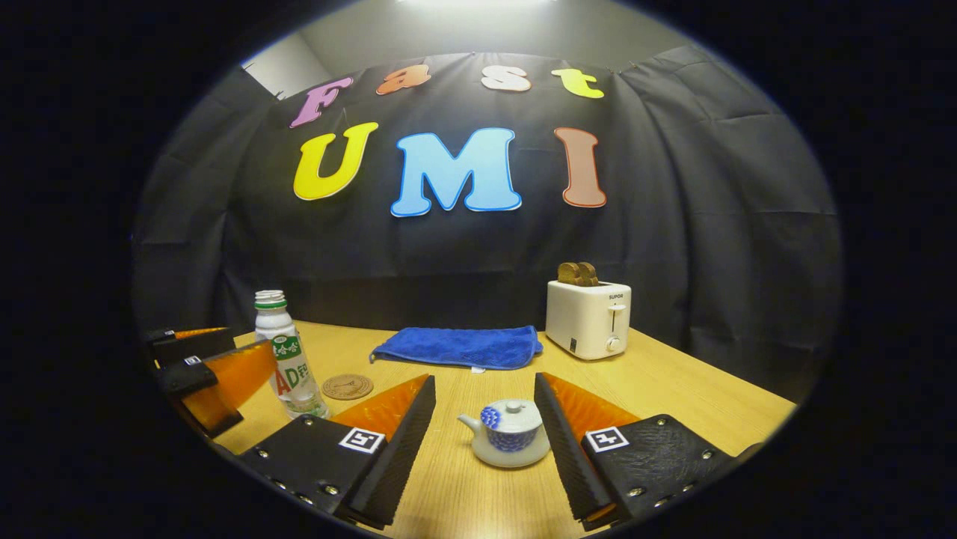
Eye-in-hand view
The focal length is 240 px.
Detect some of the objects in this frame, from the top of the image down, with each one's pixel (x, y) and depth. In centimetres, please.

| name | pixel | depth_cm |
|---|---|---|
| colorful letter | [484, 157] | 61.2 |
| colorful letter | [308, 185] | 57.2 |
| colorful letter | [583, 189] | 63.5 |
| white toaster | [591, 323] | 41.6 |
| blue towel | [514, 348] | 46.5 |
| round wooden coaster | [343, 386] | 31.4 |
| blue and white teapot | [509, 433] | 16.0 |

